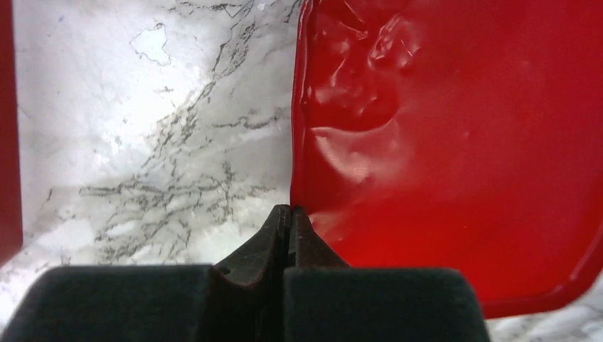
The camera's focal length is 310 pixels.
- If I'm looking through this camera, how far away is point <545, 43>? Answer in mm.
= 134
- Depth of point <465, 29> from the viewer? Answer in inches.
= 5.1
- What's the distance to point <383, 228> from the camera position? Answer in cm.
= 17.2
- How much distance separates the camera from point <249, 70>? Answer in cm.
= 13.5
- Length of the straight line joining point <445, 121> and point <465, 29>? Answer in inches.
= 1.6
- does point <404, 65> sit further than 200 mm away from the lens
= No.
